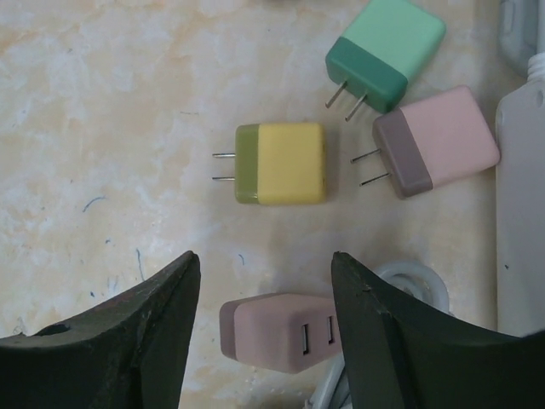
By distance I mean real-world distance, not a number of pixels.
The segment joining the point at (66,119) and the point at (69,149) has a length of 0.021 meters.
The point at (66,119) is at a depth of 0.251 meters.
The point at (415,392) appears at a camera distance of 0.064 meters.
